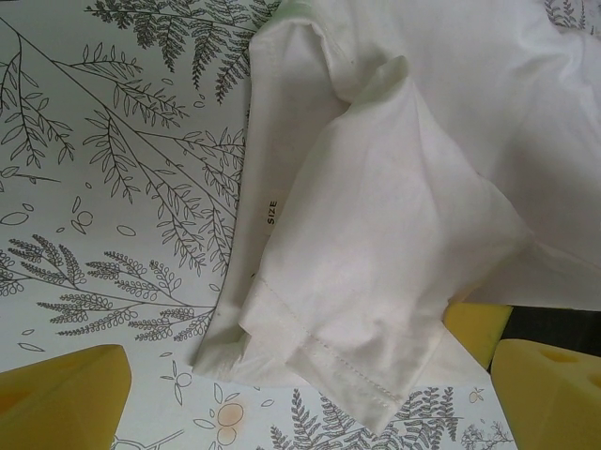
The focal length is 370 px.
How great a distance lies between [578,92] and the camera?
1.130 feet

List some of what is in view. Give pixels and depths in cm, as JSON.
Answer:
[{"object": "white t-shirt", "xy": [376, 234], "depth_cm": 20.0}]

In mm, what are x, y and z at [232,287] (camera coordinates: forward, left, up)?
(180, 35, -30)

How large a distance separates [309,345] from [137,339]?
0.282ft

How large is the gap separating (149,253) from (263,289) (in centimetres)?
5.5

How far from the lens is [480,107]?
0.902 ft

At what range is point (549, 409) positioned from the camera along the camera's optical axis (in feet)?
0.24

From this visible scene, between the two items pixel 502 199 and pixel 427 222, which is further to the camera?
pixel 502 199

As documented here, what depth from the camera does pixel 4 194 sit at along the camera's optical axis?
139 mm

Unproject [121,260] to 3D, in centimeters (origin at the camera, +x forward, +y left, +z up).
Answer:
(15.7, 7.9, -1.5)

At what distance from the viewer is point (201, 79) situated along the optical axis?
0.18 metres

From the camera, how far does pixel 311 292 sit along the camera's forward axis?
188mm

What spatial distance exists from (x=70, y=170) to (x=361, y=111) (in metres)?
0.13

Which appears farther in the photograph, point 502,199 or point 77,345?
point 502,199

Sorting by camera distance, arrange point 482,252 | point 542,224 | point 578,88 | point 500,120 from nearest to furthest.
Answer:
point 482,252 < point 500,120 < point 542,224 < point 578,88

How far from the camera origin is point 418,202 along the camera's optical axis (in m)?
0.21

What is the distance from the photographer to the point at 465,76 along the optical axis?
0.879ft

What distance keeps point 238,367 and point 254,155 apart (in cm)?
10.7
